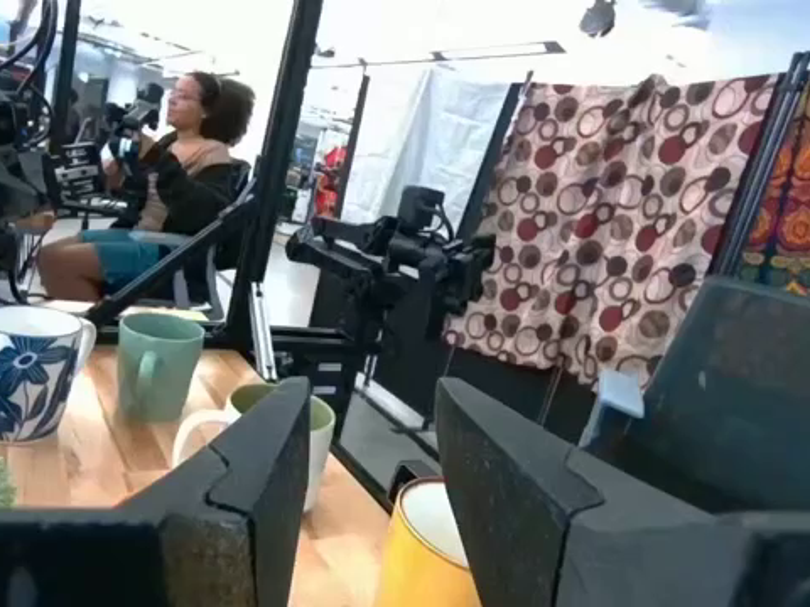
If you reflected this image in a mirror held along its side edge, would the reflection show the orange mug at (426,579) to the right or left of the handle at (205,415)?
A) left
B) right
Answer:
A) left
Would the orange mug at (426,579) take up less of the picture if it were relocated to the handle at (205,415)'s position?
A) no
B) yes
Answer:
B) yes
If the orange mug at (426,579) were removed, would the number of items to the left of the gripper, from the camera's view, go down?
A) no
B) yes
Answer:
A) no
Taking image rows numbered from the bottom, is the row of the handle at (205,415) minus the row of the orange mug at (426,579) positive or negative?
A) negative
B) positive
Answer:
B) positive
